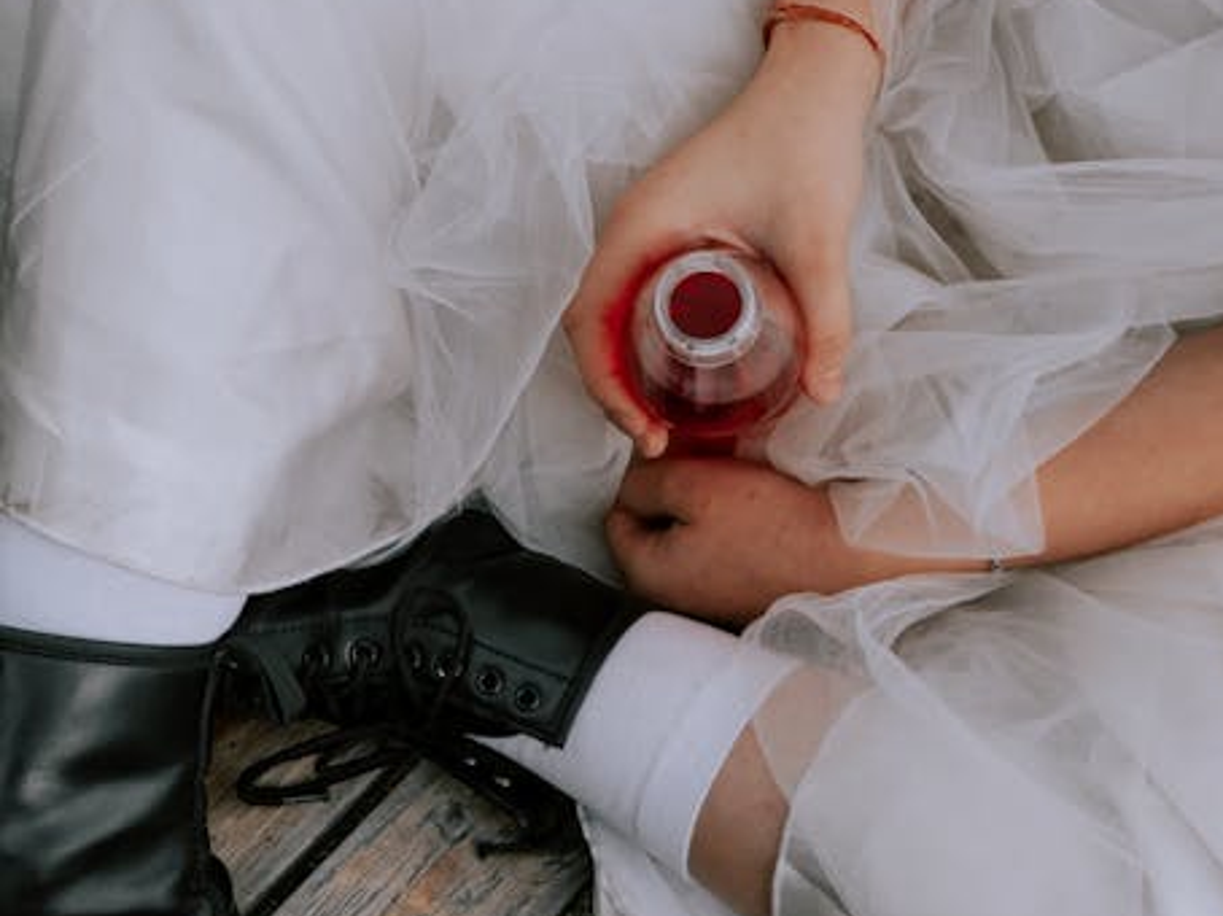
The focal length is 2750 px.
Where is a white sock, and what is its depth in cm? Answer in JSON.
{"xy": [655, 728], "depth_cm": 133.4}
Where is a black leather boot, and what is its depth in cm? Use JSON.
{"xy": [435, 639], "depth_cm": 137.9}
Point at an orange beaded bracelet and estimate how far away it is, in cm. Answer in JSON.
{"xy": [820, 20], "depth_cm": 126.6}
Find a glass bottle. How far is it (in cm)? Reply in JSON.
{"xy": [715, 348], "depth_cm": 118.8}
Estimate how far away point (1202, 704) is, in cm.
123.3
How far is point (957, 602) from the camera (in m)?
1.326
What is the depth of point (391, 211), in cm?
123.6
